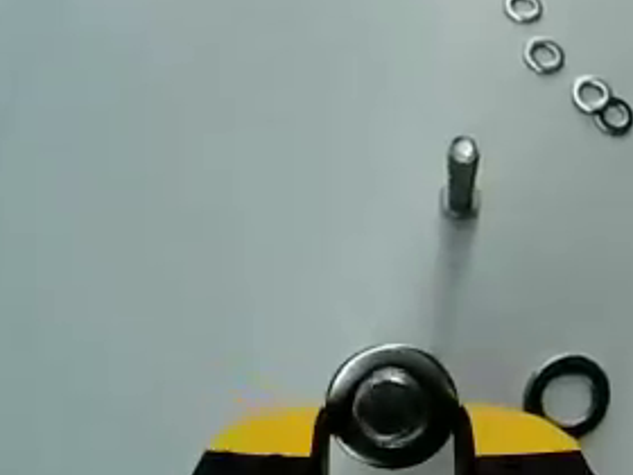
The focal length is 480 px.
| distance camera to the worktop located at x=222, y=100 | 9 inches. |
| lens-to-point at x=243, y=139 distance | 9 inches. |
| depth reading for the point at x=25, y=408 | 9 inches. |
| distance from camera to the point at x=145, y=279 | 9 inches. |
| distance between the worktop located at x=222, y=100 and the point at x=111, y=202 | 3 inches. |
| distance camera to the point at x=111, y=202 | 10 inches. |
